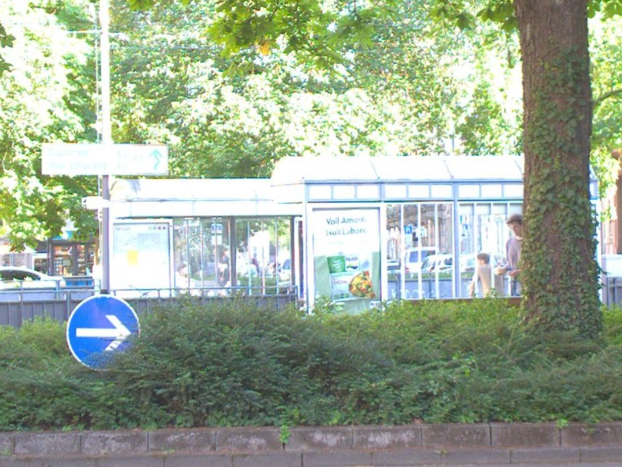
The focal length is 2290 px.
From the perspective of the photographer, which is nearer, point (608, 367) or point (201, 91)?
point (608, 367)

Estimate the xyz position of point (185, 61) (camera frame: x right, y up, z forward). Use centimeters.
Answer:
(-299, 407, 5488)

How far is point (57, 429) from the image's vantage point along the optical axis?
1751 centimetres

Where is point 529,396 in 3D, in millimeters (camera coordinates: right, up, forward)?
(1648, -1220, 17323)

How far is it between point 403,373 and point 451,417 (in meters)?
1.21

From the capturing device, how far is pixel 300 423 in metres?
17.3

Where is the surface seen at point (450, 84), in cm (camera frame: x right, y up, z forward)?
(352, 373, 5826)

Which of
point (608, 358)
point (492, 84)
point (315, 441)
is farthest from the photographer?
point (492, 84)

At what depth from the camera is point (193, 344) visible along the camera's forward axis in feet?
57.4

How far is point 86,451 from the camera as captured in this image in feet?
56.2

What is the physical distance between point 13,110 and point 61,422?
35.5m

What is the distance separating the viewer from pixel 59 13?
5394cm

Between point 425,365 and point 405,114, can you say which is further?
point 405,114

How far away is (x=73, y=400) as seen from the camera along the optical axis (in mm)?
17556

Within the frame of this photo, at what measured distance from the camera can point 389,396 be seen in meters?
17.3

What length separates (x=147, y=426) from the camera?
17.4 m

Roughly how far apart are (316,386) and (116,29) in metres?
41.6

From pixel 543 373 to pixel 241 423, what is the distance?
234cm

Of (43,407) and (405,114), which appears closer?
(43,407)

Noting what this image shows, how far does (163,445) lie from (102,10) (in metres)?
41.9

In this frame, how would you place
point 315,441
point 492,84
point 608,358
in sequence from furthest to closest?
point 492,84
point 608,358
point 315,441

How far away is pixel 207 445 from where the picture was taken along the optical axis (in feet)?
56.0

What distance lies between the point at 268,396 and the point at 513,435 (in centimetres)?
188
